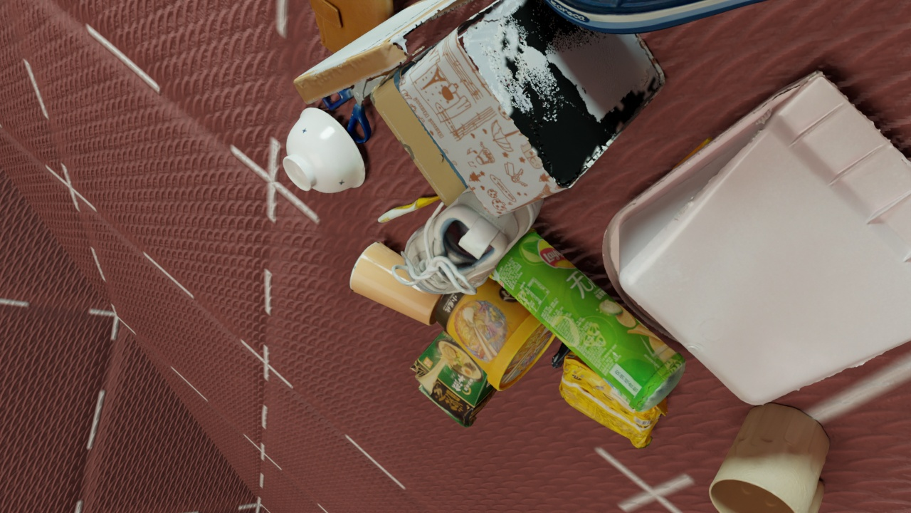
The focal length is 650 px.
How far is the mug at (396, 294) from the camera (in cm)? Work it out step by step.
Edges: (355, 262), (439, 300)
True size ≈ 12.5 cm
Size in the image = √((439 - 355)² + (300 - 262)²) = 92 px
Distance from the camera = focal length × true size / size in the image = 650 × 12.5 / 92 = 88.3 cm
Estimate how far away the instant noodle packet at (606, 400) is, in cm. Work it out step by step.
Edges: (563, 361), (666, 413)
True size ≈ 13.7 cm
Size in the image = √((666 - 563)² + (413 - 361)²) = 115 px
Distance from the camera = focal length × true size / size in the image = 650 × 13.7 / 115 = 77.4 cm
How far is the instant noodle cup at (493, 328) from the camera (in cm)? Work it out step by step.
Edges: (441, 297), (521, 377)
True size ≈ 13.4 cm
Size in the image = √((521 - 441)² + (377 - 297)²) = 113 px
Distance from the camera = focal length × true size / size in the image = 650 × 13.4 / 113 = 77.1 cm
